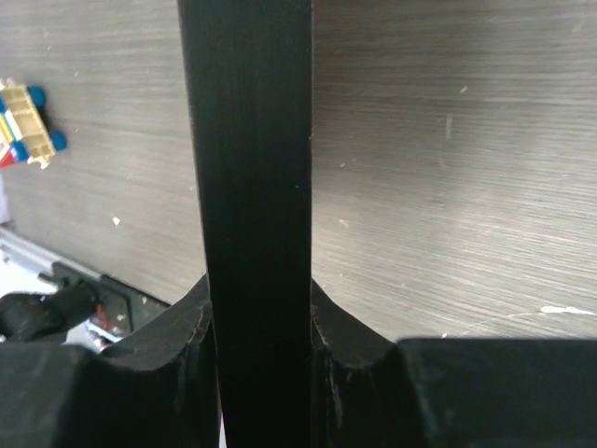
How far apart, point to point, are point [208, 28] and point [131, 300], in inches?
22.5
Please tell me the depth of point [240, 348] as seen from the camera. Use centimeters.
9.1
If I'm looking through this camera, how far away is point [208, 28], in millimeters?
69
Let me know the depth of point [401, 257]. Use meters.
0.334
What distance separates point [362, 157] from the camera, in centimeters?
32.1
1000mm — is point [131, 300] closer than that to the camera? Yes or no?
yes
